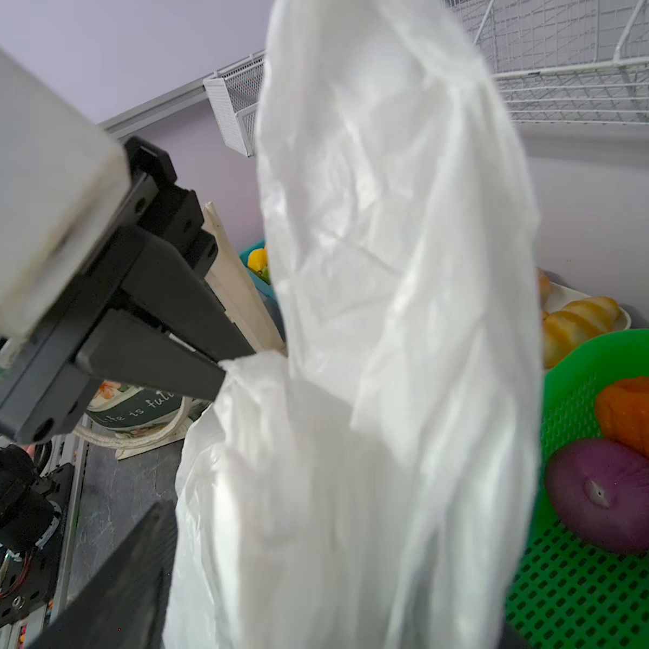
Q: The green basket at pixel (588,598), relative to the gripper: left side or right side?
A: Right, that's it.
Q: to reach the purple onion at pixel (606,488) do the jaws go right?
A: yes
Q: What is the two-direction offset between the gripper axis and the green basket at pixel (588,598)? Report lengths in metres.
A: Go 0.230 m right and 0.210 m down.
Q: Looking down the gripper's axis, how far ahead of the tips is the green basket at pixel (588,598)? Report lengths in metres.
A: Still 0.087 m.
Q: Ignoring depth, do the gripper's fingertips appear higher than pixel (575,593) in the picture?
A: Yes.
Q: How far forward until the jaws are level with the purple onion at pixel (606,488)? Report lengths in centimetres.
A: 11.9 cm ahead.
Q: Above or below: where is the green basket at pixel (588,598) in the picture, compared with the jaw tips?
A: The green basket at pixel (588,598) appears below the jaw tips in the picture.
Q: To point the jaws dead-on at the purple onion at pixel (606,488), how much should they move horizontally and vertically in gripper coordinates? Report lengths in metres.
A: Go 0.241 m right and 0.139 m down.
